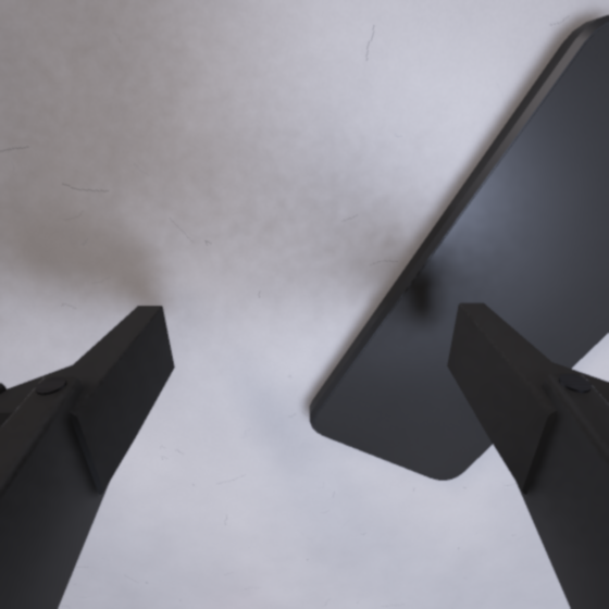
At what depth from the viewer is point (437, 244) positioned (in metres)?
0.109

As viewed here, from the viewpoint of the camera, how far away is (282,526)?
0.179 meters

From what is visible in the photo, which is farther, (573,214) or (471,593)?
(471,593)

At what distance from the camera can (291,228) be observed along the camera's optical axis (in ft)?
0.375

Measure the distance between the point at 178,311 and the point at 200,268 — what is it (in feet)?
0.060

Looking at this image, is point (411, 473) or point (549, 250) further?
point (411, 473)

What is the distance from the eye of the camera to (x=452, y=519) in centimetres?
17.8

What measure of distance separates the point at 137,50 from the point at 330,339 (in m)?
0.100

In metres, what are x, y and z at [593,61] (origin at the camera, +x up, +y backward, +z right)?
(0.058, -0.089, 0.069)

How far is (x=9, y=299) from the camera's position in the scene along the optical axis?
12.3 centimetres

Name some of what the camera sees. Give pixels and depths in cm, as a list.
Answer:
- phone (498, 258): 11.1 cm

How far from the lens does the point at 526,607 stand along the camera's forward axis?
215 millimetres

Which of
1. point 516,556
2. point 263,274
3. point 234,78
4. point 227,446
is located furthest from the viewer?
point 516,556

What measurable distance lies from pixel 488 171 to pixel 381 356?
64 millimetres

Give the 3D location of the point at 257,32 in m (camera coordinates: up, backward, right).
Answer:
(0.068, -0.092, -0.012)

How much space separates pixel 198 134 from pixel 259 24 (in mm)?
30

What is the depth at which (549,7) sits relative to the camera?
91 mm

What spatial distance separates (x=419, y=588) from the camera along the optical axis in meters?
0.205
